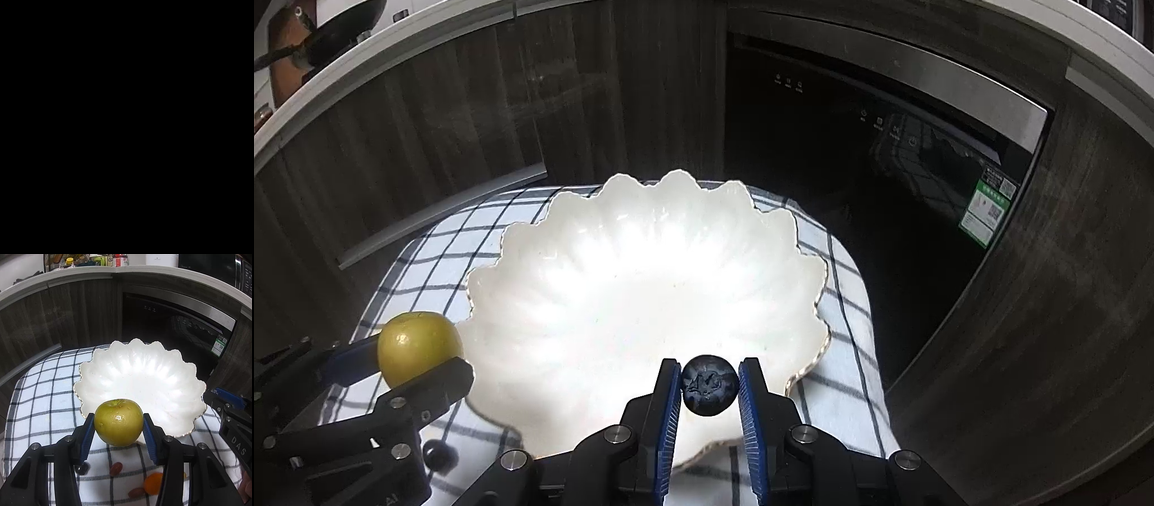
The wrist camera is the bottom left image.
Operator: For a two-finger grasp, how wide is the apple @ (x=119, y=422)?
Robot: about 4 centimetres
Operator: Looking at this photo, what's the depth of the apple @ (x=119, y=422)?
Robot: about 9 centimetres
